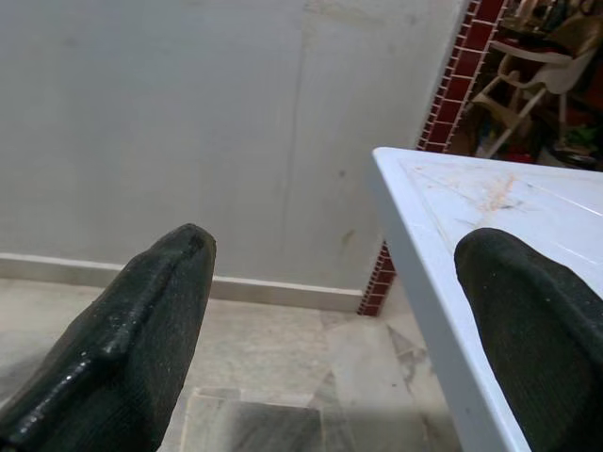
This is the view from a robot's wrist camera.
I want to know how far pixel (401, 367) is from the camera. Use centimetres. 101.6 cm
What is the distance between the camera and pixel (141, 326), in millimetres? 61 mm
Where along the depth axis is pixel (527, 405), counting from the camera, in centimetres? 7.2 cm
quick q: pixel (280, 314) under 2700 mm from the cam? yes
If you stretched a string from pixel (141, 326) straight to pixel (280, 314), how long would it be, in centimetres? 107.8 cm
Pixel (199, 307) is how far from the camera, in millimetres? 89 mm
